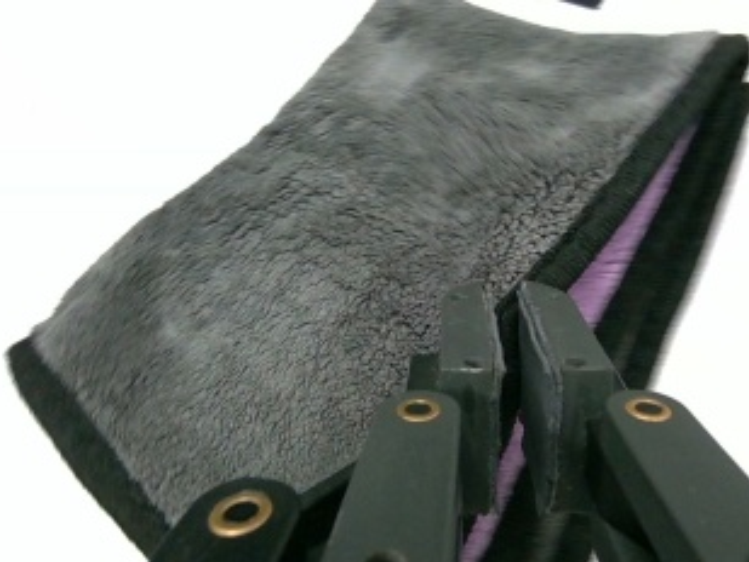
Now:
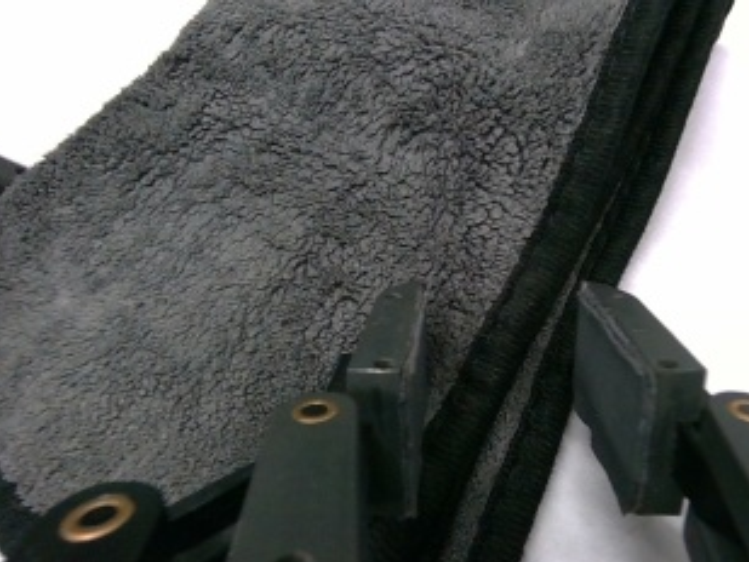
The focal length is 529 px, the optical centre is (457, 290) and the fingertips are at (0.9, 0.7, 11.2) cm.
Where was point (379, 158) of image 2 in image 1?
[438, 223]
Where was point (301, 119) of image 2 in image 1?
[377, 194]
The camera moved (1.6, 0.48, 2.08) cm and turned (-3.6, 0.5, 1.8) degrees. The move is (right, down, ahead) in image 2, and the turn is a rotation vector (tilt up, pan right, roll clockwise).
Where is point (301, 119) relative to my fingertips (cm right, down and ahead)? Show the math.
Same point in image 1: (377, 194)
Lens distortion: small
Without the rotation = (377, 194) rotated by (3.6, -0.5, -1.8) degrees = (368, 162)
Parallax in x = 368 - 301 = 67 px
Pixels from centre = 368 - 457 = -89 px
Depth = (focal length × move right - pixels from centre × move ahead) / parallax = (529 × 1.6 - (-89) × 2.08) / 67 = (846.4 - (-185.12)) / 67 = 1031.52 / 67 = 15.4 cm
Right of the camera = (x - centre x) × depth / focal length = (301 - 457) × 15.4 / 529 = -4.5 cm
Down from the camera = (y - centre y) × depth / focal length = (119 - 290) × 15.4 / 529 = -5.0 cm
From the fingertips = (right, down, depth) - fingertips = (-4.5, -5.0, 15.4) - (0.9, 0.7, 11.2) = (-5.4, -5.7, 4.2) cm
Between the fingers? no
